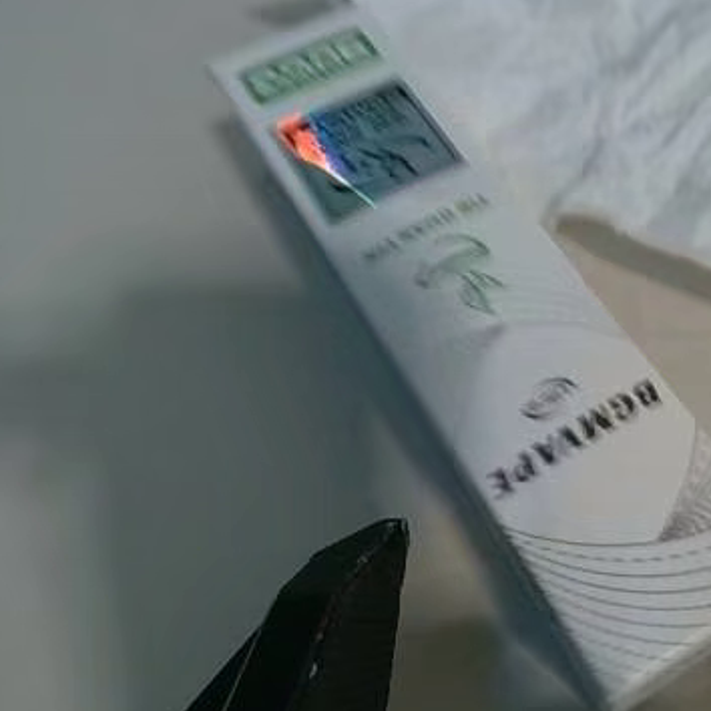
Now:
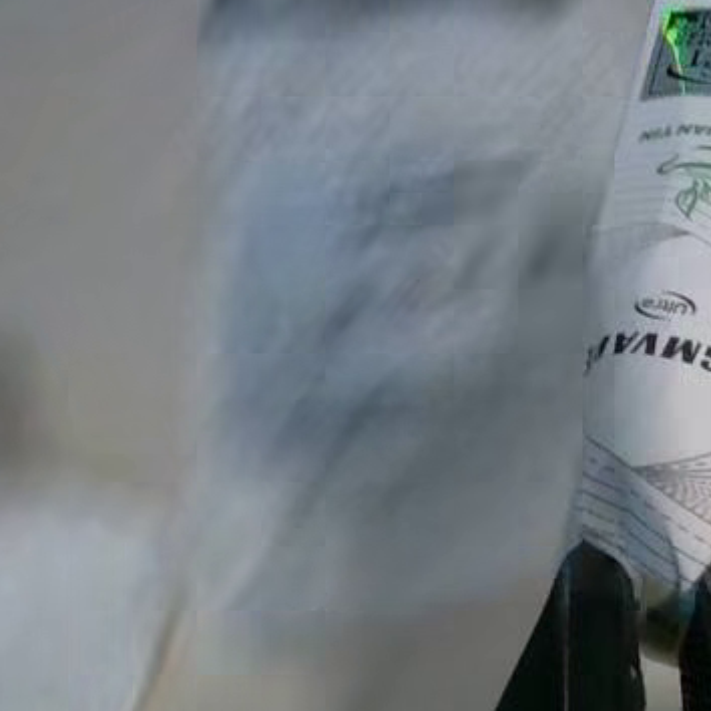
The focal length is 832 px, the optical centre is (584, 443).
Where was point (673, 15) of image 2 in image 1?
moved
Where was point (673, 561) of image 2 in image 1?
moved
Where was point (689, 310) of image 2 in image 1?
moved
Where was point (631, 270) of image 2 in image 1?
moved
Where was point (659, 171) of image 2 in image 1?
moved
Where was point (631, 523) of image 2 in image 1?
moved
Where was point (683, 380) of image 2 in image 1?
moved
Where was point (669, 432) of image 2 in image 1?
moved
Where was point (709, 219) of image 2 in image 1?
moved
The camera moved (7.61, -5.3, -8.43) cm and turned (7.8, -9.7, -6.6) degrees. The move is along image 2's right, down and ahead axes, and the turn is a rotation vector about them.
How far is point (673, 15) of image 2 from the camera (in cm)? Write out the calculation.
Match in image 1: it moved, so can't triangulate
Depth: about 13.5 cm
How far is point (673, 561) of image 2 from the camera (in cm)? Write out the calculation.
Match in image 1: it moved, so can't triangulate
Depth: about 9.4 cm
